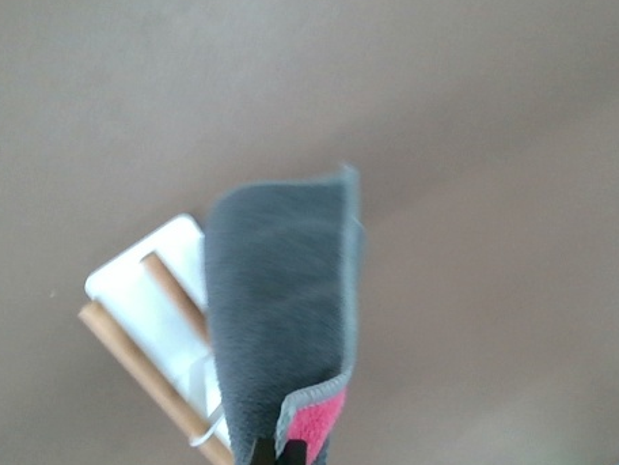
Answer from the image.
Give me the range from the camera to the rack at pixel (x=167, y=333).
=> About 464mm
How far back from the lens is point (x=67, y=27)?
=> About 404mm
Between point (x=227, y=396) and point (x=580, y=288), which is further from where the shot was taken?
=> Point (x=580, y=288)
Estimate the distance from the camera to point (x=449, y=336).
=> About 528mm
Give the 3D distance separating point (x=67, y=27) and the rack at pixel (x=167, y=333).
=> About 256mm
What's the additional depth of point (x=539, y=287) compared with point (x=334, y=49)?
=> About 90mm
